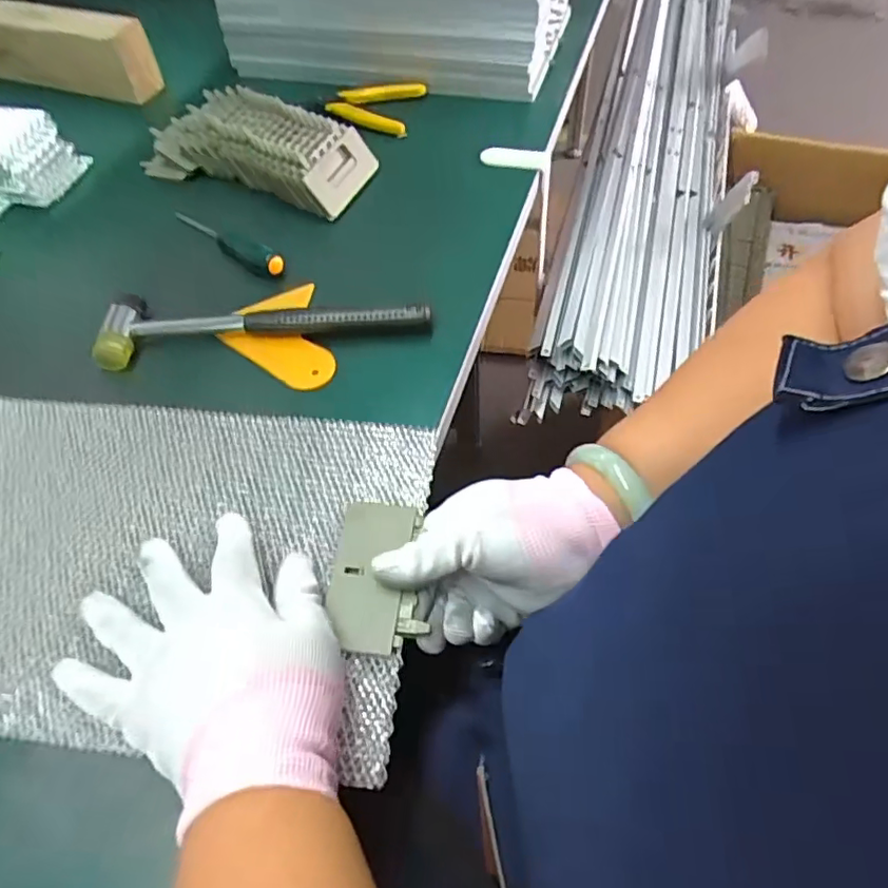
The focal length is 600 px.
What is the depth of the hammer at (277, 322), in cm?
44.0
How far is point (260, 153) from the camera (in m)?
0.533
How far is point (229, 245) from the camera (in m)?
0.493
